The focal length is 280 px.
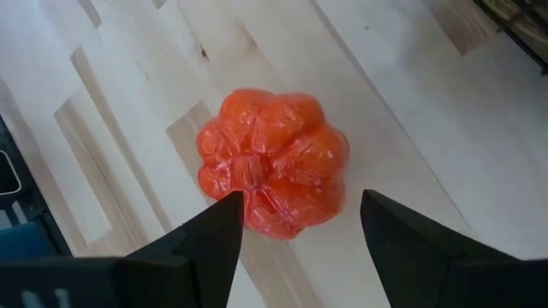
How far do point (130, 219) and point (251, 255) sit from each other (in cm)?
10.4

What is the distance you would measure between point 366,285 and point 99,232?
0.21 metres

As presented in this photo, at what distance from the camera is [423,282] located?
0.07m

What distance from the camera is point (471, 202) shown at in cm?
14.5

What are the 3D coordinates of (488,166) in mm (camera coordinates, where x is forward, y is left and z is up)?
(142, -108, -6)

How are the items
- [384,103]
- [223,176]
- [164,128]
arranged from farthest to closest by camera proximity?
[164,128] → [384,103] → [223,176]

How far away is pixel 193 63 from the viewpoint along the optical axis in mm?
191

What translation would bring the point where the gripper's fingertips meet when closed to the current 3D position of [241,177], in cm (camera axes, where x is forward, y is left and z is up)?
(1.2, 2.7, 0.9)

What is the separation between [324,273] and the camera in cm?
17.2

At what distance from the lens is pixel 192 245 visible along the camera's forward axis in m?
0.06

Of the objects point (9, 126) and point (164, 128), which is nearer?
point (164, 128)

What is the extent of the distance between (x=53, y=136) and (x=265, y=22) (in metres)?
0.21

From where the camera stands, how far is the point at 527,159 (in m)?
0.14

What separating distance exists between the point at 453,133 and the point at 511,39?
0.05 metres

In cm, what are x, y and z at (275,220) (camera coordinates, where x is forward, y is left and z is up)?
(12.5, 0.2, -2.9)

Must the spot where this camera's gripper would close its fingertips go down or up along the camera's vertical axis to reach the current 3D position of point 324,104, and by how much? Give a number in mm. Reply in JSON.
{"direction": "up", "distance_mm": 49}

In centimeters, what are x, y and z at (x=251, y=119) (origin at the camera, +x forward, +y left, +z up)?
(12.1, 1.2, 1.6)

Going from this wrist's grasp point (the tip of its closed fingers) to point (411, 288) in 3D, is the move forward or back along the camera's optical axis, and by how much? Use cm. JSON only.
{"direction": "back", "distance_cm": 3.7}

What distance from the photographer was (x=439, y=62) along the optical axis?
0.15 meters

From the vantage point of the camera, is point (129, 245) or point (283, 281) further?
point (129, 245)

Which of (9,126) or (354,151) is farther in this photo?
(9,126)

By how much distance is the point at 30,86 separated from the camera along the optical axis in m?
0.24

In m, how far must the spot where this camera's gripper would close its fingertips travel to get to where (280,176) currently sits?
0.02

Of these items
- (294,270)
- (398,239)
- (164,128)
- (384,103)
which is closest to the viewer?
(398,239)

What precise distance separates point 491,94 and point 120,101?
24.2 centimetres

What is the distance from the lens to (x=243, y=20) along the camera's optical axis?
0.18 m

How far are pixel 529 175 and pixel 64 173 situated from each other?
325 millimetres
